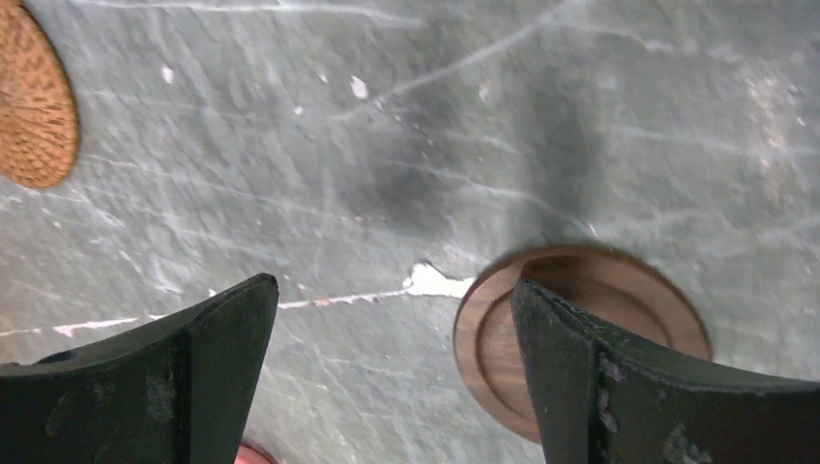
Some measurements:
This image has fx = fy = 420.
**Question:** Advance the TCP 4 cm along its approach direction: would it remain short of the woven coaster near (38, 111)?
(A) No
(B) Yes
**Answer:** B

**Question:** Is the woven coaster near (38, 111) positioned to the left or right of the gripper in this frame?
(A) right
(B) left
**Answer:** B

